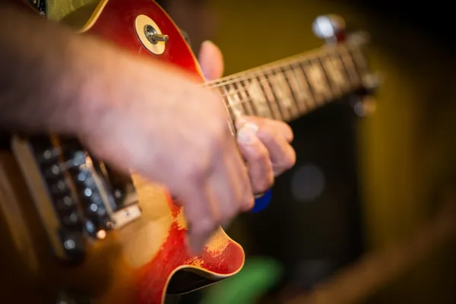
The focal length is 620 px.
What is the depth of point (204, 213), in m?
0.58
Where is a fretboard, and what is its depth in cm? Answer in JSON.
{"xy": [293, 83], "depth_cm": 94.4}
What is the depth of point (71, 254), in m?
0.61
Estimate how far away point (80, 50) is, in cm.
55.6
